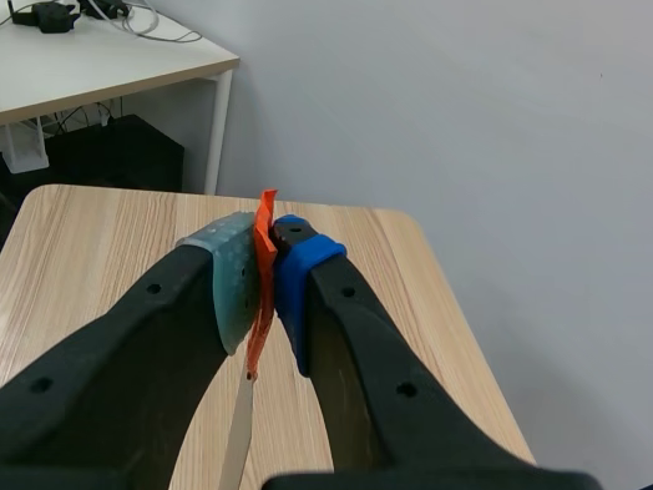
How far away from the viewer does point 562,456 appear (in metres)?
1.086

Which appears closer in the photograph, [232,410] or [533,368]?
[232,410]

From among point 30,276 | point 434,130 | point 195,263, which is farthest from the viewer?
point 434,130

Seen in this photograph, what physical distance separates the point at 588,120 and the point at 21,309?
84.2 cm

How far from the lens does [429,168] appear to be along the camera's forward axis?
0.989m

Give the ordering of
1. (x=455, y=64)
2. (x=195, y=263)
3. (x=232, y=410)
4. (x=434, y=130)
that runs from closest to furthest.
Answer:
(x=195, y=263)
(x=232, y=410)
(x=455, y=64)
(x=434, y=130)

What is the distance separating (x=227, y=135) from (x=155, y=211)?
2.165 feet

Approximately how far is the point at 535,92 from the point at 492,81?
7.4cm

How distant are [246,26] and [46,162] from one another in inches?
21.54

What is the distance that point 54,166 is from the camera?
42.24 inches

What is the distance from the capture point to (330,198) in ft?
3.884

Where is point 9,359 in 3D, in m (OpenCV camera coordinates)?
(-0.319, 0.115, 0.481)

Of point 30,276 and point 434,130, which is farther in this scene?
point 434,130

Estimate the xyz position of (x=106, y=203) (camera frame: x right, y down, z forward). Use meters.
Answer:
(-0.313, -0.059, 0.681)

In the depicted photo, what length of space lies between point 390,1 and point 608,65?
389 mm

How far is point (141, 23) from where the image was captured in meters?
1.181

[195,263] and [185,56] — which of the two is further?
[185,56]

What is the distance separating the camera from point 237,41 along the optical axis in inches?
45.06

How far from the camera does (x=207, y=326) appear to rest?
0.100 m

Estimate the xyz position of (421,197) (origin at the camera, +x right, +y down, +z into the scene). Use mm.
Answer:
(199, -100, 1028)

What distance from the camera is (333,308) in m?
0.084

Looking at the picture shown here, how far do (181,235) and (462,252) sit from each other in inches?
23.60

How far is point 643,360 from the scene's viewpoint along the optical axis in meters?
0.896
